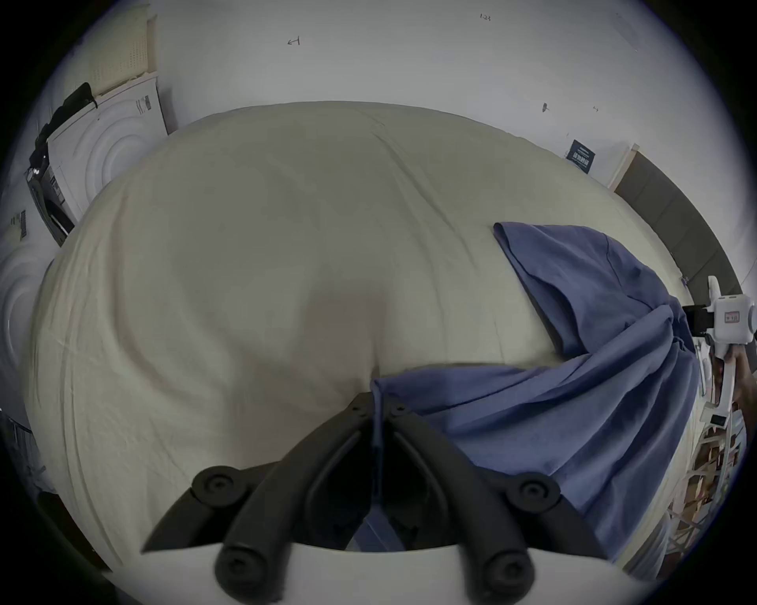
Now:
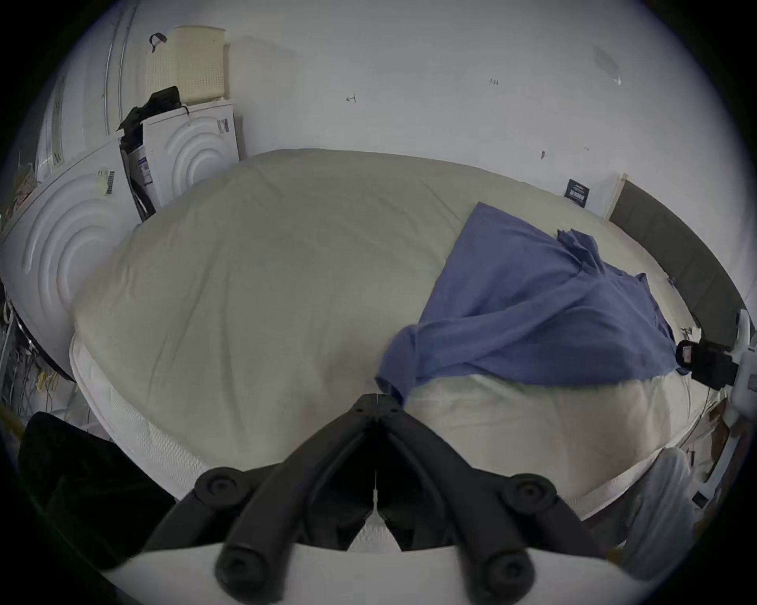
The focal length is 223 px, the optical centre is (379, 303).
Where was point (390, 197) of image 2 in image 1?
[292, 172]
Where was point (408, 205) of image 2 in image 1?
[317, 186]
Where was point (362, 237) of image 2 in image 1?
[185, 311]
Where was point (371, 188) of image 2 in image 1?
[271, 156]
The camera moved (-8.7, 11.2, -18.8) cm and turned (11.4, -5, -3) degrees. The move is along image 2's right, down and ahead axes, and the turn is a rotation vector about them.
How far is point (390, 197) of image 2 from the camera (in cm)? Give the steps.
In image 1: (292, 172)
Lens distortion: too large to triangulate
Estimated depth ≈ 40.8 cm
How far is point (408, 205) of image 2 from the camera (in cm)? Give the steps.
In image 1: (317, 186)
Lens distortion: too large to triangulate
Estimated depth ≈ 38.5 cm
